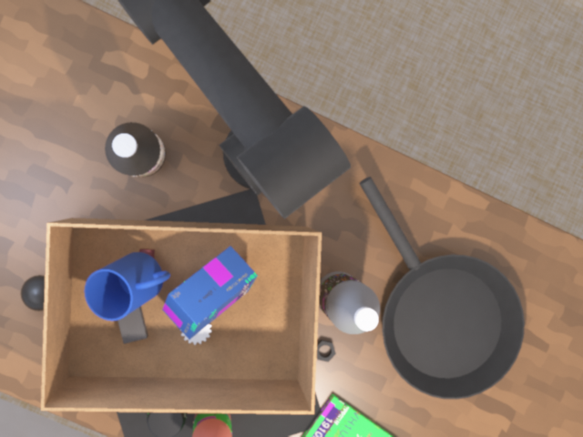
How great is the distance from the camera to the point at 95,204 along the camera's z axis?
1.51m

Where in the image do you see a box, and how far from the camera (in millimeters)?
(209, 292), 1420 millimeters

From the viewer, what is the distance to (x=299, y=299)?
153.8 centimetres

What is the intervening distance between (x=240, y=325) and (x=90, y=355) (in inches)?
9.64

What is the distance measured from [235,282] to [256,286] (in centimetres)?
9.9

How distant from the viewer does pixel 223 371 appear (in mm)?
1532

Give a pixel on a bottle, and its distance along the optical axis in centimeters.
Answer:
(348,303), 131.9 centimeters

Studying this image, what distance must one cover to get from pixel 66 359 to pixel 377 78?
124.6 cm

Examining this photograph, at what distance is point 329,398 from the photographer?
5.093ft

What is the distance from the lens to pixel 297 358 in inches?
60.68

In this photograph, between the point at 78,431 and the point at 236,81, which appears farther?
the point at 78,431

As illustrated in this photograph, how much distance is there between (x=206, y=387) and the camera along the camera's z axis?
1462 mm

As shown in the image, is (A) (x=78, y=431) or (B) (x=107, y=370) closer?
(B) (x=107, y=370)

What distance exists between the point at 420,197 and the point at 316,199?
17.6cm

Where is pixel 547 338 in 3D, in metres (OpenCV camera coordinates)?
(0.438, 0.206, 1.580)

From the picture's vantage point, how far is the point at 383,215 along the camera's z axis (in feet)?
4.88

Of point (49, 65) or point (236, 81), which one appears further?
point (49, 65)

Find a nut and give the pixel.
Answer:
(330, 354)

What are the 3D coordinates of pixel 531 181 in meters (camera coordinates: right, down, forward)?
(0.639, -0.098, 2.454)

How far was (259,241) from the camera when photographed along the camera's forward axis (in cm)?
153.0
